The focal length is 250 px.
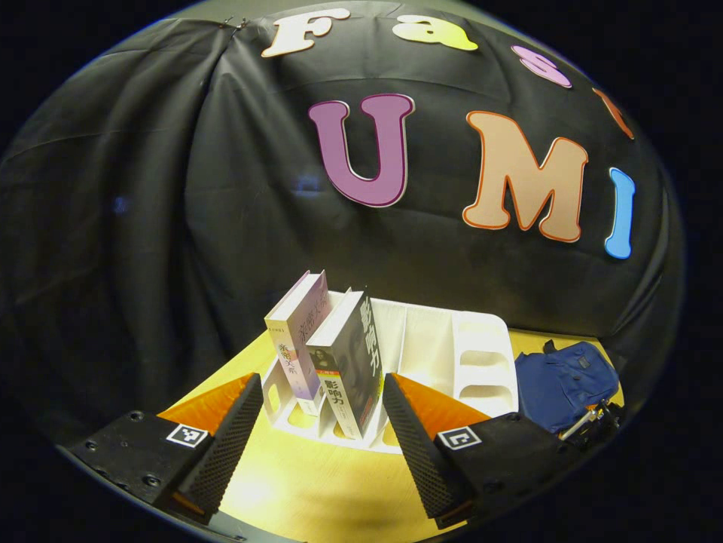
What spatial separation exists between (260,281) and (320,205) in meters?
0.310

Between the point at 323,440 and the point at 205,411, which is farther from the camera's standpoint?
the point at 323,440

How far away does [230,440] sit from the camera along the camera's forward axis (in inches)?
2.57

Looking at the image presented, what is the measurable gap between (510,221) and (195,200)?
0.786m

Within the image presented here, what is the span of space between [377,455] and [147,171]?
81.5 centimetres

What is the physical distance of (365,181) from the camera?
20.15 inches

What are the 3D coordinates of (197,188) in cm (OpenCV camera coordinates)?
(-42.3, -25.8, 49.4)

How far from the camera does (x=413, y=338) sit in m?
0.432

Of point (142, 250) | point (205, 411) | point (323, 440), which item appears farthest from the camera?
point (142, 250)

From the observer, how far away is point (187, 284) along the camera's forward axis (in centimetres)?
56.6

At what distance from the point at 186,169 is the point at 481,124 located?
0.720m

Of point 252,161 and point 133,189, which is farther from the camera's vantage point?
point 252,161

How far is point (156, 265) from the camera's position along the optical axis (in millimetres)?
446

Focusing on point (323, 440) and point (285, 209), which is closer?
point (323, 440)

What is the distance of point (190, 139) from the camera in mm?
428

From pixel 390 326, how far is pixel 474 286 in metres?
0.291

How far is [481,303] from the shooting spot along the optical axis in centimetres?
59.4

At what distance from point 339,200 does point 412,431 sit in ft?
1.818

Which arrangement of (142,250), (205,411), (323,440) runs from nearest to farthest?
1. (205,411)
2. (323,440)
3. (142,250)

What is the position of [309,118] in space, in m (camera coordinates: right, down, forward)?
(-0.110, -0.422, 0.462)

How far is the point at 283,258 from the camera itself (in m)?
0.654

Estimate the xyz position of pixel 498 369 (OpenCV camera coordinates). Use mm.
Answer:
(208, 158, 286)

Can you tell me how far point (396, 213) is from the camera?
1.761ft
